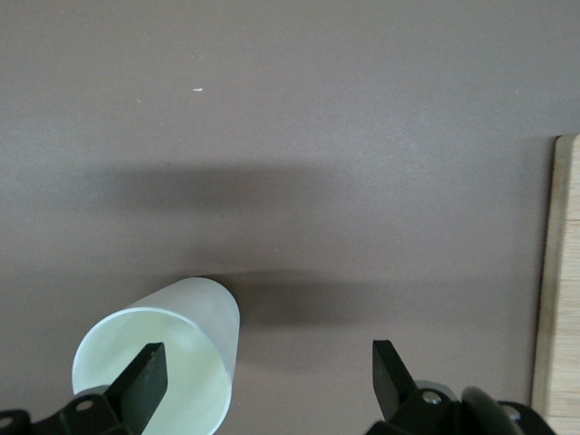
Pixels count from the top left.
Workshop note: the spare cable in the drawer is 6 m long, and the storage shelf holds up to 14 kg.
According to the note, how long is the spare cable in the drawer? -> The spare cable is 6 m long.
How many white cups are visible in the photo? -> One
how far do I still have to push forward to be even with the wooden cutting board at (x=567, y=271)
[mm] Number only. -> 53
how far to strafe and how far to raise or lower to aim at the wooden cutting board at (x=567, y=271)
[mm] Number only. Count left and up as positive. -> [-182, 21]
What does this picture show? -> A white cup lies tipped over on a plain grey surface near two black gripper fingers, with the edge of a light wooden board at the right.
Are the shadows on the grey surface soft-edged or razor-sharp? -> Mostly soft-edged
